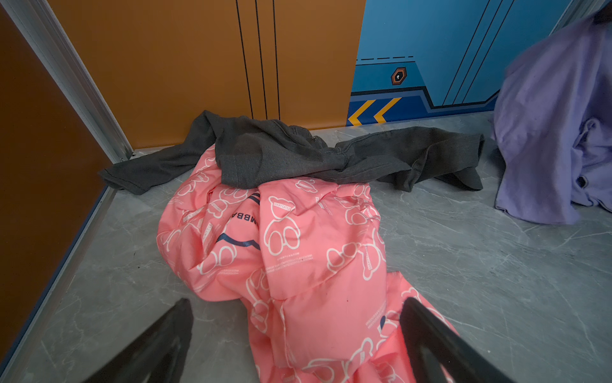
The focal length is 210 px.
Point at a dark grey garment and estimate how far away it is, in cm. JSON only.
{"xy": [266, 150], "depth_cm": 30.7}
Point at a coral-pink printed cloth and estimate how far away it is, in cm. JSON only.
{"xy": [281, 245], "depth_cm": 21.2}
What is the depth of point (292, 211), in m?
0.23
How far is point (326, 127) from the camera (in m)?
0.64
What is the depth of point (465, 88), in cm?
66.8
